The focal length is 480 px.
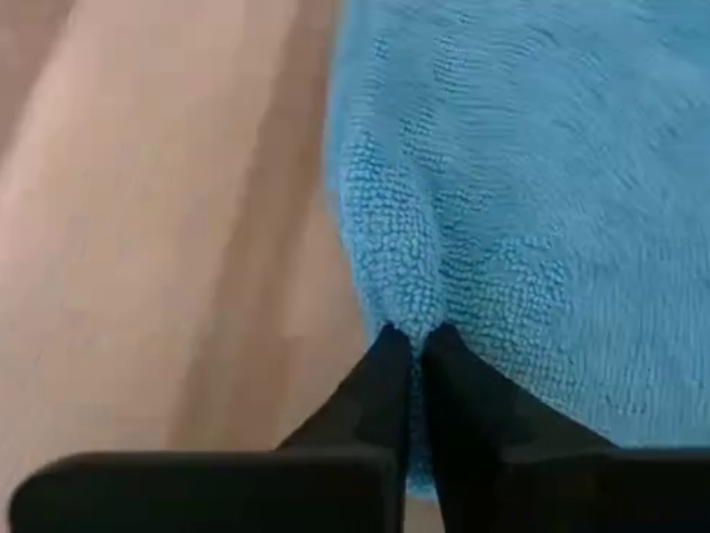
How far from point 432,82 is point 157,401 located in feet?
0.336

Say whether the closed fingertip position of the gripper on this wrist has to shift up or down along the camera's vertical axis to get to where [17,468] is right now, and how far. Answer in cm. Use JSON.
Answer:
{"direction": "down", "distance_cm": 2.6}

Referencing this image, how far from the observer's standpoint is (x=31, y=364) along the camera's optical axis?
4.56 inches

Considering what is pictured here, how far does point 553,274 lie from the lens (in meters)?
0.107

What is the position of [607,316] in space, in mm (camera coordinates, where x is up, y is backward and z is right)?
(-11, -104, 56)

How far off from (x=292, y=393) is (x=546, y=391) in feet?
0.183

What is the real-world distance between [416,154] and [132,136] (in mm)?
77

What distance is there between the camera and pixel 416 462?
96 mm

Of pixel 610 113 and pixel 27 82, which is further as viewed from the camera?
pixel 27 82

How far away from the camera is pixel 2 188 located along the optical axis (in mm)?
130

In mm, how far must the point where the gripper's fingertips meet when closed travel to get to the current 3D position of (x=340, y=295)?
23

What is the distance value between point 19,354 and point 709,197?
16.8 centimetres

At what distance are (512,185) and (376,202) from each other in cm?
3.3

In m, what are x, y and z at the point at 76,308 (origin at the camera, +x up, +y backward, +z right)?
(-0.010, -0.119, -0.068)

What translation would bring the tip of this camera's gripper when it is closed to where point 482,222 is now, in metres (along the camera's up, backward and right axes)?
(0.029, -0.002, 0.015)

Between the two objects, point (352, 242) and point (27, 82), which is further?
point (27, 82)

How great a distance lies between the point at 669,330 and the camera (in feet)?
0.336

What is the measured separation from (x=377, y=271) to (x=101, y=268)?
0.229 ft

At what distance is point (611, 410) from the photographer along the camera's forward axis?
99 mm

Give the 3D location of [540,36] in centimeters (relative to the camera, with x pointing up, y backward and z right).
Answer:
(6.1, -12.4, 4.9)

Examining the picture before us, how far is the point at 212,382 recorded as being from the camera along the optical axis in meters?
0.111

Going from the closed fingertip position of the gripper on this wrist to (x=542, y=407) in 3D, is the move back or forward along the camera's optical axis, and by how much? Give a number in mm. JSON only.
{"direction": "back", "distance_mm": 41}

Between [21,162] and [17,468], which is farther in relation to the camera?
[21,162]

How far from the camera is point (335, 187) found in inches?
4.61

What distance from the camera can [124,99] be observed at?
0.444ft
